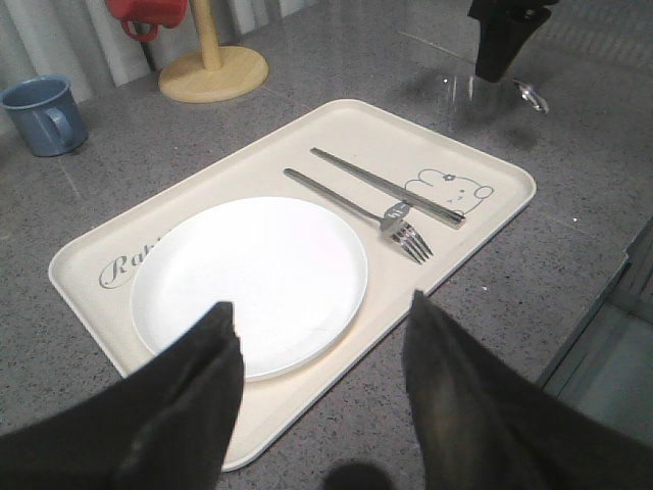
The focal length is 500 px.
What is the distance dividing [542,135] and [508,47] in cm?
11.7

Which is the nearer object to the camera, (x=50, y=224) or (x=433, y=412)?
(x=433, y=412)

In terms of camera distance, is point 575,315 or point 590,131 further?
point 590,131

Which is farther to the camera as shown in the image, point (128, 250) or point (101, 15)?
point (101, 15)

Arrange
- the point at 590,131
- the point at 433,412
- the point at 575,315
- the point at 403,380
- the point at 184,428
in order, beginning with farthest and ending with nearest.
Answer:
the point at 590,131, the point at 575,315, the point at 403,380, the point at 433,412, the point at 184,428

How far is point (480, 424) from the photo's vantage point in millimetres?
78

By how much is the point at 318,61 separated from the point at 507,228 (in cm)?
39.6

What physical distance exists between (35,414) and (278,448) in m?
0.17

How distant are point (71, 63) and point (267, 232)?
1.340ft

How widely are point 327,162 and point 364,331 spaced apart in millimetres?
214

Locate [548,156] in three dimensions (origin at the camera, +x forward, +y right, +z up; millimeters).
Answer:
(499, 219, 65)

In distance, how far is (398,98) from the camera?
2.001 feet

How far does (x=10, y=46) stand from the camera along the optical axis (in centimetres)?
60.7

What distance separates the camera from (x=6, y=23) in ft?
1.94

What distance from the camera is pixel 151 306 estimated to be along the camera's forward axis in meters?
0.39

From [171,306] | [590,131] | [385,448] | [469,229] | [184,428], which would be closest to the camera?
[184,428]

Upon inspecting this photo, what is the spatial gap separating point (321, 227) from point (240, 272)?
0.257 feet

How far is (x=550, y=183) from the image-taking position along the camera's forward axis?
1.539 feet

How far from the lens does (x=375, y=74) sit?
0.66m

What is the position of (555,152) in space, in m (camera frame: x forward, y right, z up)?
(0.502, 0.228, 0.070)

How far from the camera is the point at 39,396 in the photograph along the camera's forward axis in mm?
348

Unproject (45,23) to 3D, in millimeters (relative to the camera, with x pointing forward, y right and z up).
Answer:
(605, -338, 238)

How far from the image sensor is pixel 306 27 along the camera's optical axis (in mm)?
802
